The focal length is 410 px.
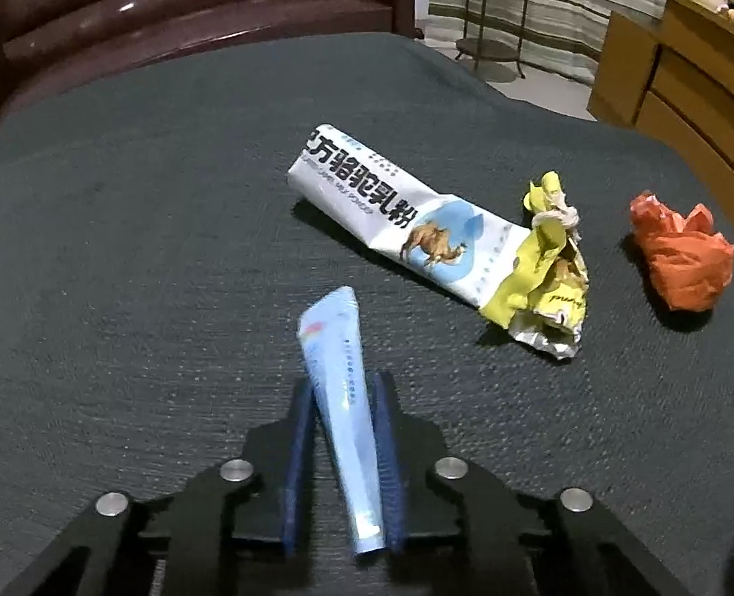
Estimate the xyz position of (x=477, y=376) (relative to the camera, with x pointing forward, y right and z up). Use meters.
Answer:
(0.131, 0.037, -0.026)

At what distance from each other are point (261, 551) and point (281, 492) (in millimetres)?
14

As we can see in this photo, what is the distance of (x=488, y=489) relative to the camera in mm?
75

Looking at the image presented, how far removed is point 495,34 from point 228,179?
1.87 metres

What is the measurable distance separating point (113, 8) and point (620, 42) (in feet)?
6.45

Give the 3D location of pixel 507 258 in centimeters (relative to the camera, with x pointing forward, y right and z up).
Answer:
(14.7, 5.3, 1.4)

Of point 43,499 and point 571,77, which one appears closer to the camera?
point 43,499

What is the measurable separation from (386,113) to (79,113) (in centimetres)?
28.5

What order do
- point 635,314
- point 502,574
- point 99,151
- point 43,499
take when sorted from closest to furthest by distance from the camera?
point 502,574 → point 43,499 → point 635,314 → point 99,151

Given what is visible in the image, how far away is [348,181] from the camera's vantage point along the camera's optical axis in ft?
0.52

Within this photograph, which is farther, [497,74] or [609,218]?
[497,74]

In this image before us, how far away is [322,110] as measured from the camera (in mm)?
235

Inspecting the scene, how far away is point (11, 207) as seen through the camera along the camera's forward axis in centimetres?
19.2

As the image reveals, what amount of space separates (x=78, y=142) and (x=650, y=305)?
0.37 m

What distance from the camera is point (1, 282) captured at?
6.02 inches

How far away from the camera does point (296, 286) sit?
0.15 metres

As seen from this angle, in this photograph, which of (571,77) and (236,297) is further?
(571,77)

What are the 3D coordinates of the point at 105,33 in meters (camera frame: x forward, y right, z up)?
(1.150, -1.044, 1.078)

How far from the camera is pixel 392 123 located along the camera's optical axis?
22.5cm

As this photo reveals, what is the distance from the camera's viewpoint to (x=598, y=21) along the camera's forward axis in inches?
50.11

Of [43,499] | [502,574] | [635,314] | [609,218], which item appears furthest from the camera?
[609,218]

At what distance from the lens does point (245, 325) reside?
0.14 meters

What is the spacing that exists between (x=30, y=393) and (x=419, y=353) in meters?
0.15
